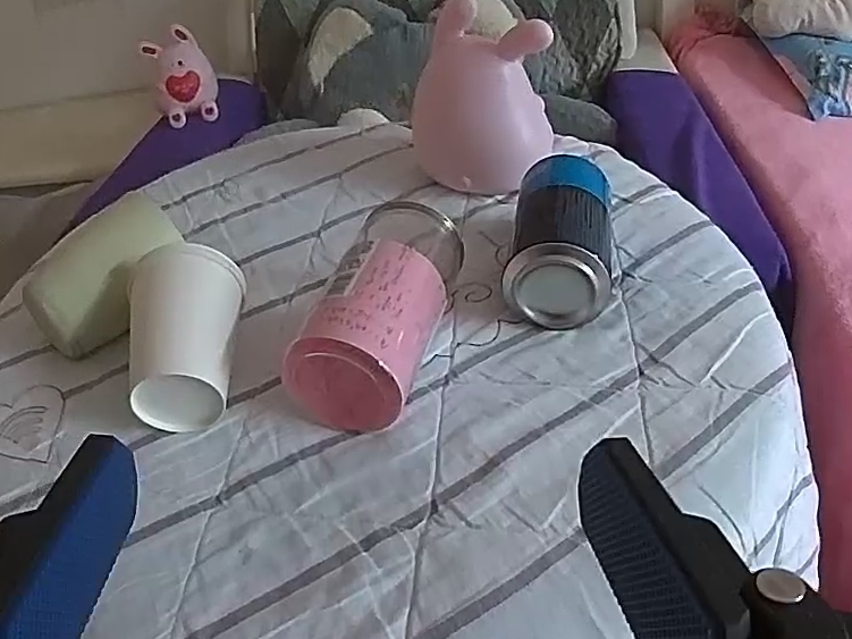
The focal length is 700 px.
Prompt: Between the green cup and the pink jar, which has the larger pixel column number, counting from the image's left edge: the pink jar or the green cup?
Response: the pink jar

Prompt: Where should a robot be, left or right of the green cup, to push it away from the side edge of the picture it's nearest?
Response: left

